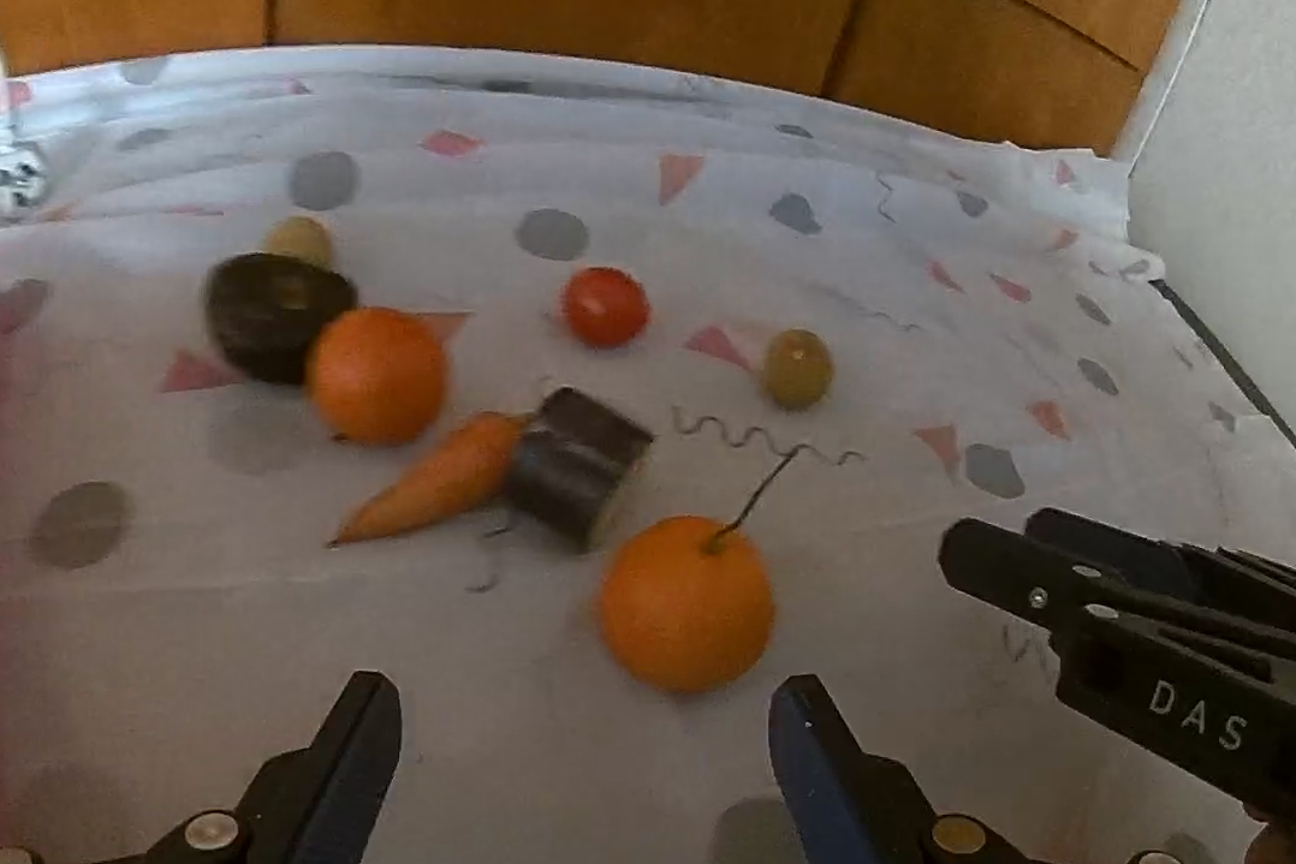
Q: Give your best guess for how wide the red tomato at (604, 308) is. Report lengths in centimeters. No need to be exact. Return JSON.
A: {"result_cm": 3}
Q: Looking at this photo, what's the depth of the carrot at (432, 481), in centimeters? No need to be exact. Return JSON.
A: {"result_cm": 19}
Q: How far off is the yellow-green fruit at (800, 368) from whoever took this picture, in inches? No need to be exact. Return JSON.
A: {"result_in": 10}
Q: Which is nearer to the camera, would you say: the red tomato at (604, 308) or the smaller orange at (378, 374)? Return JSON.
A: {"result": "smaller orange"}
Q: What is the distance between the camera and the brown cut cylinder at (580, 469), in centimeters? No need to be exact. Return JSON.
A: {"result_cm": 18}
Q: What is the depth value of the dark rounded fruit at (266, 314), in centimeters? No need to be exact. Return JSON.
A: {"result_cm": 20}
